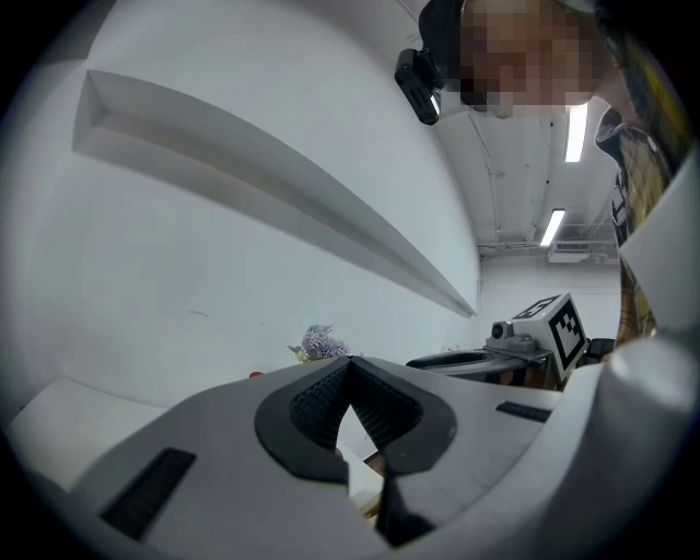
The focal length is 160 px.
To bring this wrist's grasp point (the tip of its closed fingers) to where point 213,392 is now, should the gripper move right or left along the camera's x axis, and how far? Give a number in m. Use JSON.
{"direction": "left", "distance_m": 0.070}

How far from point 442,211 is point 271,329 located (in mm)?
1363

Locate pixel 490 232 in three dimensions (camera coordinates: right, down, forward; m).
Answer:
(3.027, -0.976, 2.886)

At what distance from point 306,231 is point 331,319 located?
13.29 inches

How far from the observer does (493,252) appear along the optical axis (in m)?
3.426

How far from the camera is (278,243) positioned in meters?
0.475

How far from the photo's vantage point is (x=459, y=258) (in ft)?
5.126

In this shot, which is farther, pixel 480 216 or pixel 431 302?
pixel 480 216

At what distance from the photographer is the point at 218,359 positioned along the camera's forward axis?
1.137ft

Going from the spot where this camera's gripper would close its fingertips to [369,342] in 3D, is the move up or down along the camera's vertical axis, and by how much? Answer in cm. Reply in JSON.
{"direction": "down", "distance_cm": 26.6}

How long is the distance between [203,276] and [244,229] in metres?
0.165

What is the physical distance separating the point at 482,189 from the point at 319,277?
296.0 centimetres

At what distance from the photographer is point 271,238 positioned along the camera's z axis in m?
0.459

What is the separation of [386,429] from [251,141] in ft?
1.799

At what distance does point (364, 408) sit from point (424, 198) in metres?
1.072

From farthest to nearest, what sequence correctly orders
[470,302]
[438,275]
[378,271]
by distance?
[470,302]
[438,275]
[378,271]

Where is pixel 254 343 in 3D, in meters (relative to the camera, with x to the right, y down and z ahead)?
(-0.278, 0.193, 0.420)

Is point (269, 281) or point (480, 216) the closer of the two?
point (269, 281)

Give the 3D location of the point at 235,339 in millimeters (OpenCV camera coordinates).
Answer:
(-315, 171, 385)

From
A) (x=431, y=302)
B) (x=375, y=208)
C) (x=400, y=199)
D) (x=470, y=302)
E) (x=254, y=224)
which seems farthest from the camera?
(x=470, y=302)

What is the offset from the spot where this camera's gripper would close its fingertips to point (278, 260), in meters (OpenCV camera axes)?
(-0.227, -0.104, 0.365)

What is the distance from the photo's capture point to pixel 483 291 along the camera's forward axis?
11.927ft

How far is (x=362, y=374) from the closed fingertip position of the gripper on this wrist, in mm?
20

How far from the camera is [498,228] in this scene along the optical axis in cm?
268.7

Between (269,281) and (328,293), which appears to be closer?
(269,281)

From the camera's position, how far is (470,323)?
10.271 ft

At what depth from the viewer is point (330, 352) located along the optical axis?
1.148 feet
